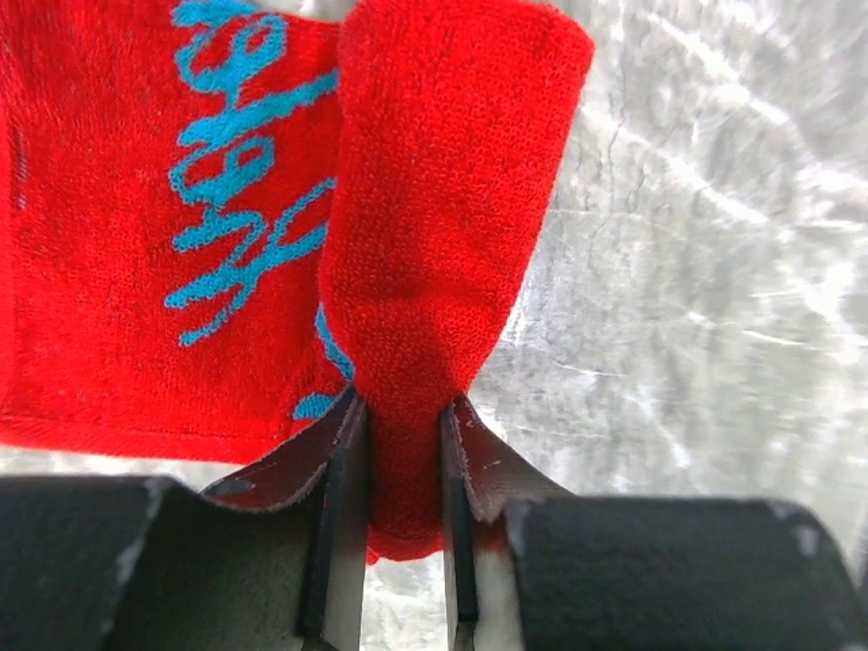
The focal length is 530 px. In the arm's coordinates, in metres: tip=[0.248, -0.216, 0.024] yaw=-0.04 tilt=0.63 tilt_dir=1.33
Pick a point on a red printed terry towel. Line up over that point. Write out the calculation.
Red printed terry towel: at (170, 128)
Going straight down, the gripper lands at: (411, 391)
Gap right in the picture ≈ -0.061 m
Gap up in the picture ≈ 0.070 m
Picture right, in the arm's axes = (cos(yaw), sin(yaw)) = (cos(-0.04), sin(-0.04)) = (0.999, -0.040)
Picture up, in the arm's axes = (-sin(yaw), cos(yaw)) = (0.040, 0.999)
Move = gap right * picture right + gap up * picture up = -0.061 * (0.999, -0.040) + 0.070 * (0.040, 0.999) = (-0.058, 0.072) m
Target = tip + move = (0.248, -0.216) + (-0.058, 0.072) = (0.190, -0.144) m
Length of the move = sqrt((-0.058)^2 + 0.072^2) = 0.092 m
Lined up before the move (within 0.02 m)? 0.092 >= 0.02, so no
